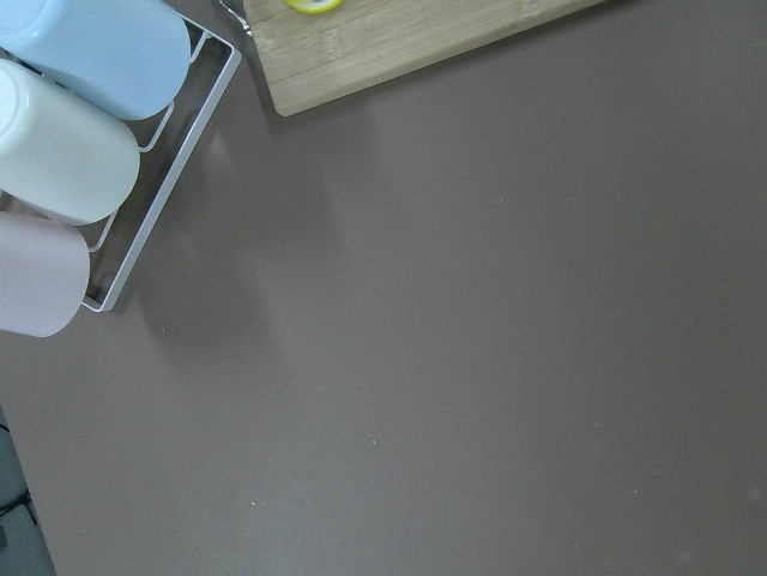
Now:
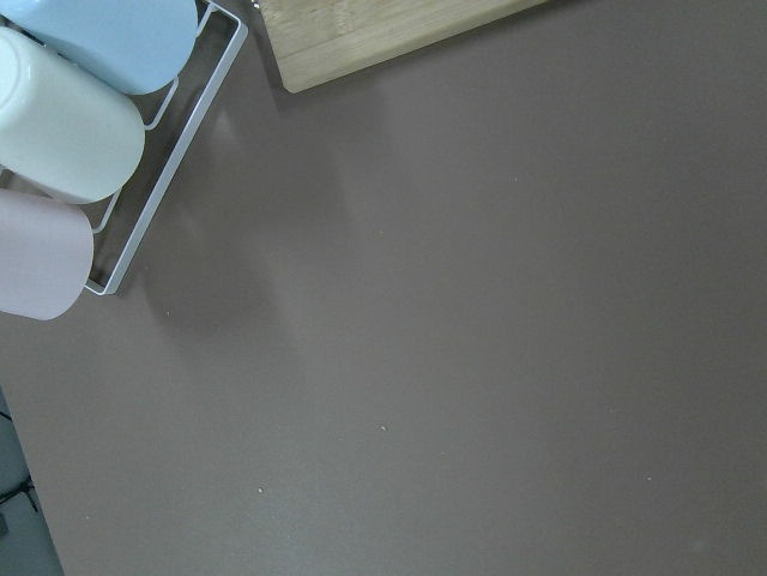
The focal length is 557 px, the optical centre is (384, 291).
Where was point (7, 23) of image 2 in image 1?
[7, 55]
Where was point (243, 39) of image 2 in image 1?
[237, 64]
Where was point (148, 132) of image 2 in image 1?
[143, 154]
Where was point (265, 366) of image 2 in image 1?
[257, 381]
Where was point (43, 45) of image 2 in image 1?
[41, 74]
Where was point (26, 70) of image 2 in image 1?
[25, 99]
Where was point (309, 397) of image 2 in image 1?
[301, 412]
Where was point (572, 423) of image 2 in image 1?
[557, 436]
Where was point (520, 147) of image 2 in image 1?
[504, 167]
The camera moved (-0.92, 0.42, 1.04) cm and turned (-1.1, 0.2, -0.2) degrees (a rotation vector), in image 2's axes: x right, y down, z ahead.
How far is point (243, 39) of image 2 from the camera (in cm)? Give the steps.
In image 1: (237, 64)
Lens distortion: small
With the camera's turn undone = (237, 64) rotated by (1.1, -0.2, 0.2) degrees = (235, 51)
Parallax in y = 51 - 39 = 12 px
Pixels from centre = 51 - 291 = -240 px
Depth = (focal length * move down - pixels from centre * move ahead) / parallax = (557 * 0.42 - (-240) * 1.04) / 12 = (233.94 - (-249.6)) / 12 = 483.54 / 12 = 40.3 cm
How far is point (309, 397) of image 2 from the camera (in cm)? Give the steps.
In image 1: (301, 412)
Lens distortion: small
With the camera's turn undone = (301, 412) rotated by (1.1, -0.2, 0.2) degrees = (299, 401)
Parallax in x = 299 - 309 = -10 px
Pixels from centre = 299 - 384 = -85 px
Depth = (focal length * move right - pixels from centre * move ahead) / parallax = (557 * (-0.92) - (-85) * 1.04) / (-10) = (-512.44 - (-88.4)) / (-10) = -424.04 / (-10) = 42.4 cm
